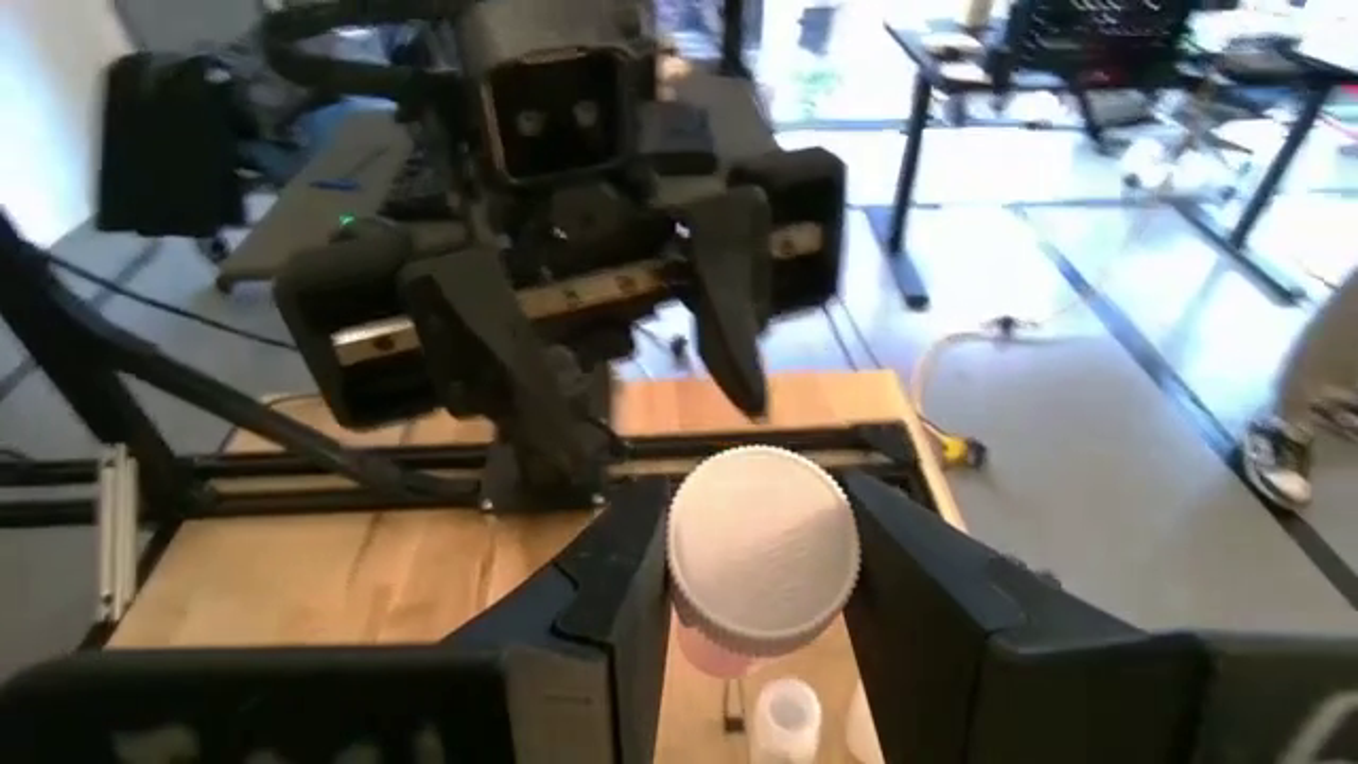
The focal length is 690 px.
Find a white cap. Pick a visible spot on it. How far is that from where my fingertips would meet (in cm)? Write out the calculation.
Where the fingertips would meet: at (759, 498), depth: about 10.9 cm
White cap: at (760, 540), depth: about 9.1 cm
Forward = object depth - fingertip depth = 9.1 - 10.9 = -1.8 cm
Right of the fingertips: about -0.2 cm
Down from the fingertips: about 0.3 cm
Straight-line distance = sqrt(forward^2 + right^2 + down^2) = sqrt((-1.8)^2 + (-0.2)^2 + 0.3^2) = 1.8 cm
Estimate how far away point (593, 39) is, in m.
0.20
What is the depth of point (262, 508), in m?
0.67
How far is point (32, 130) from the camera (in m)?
2.48
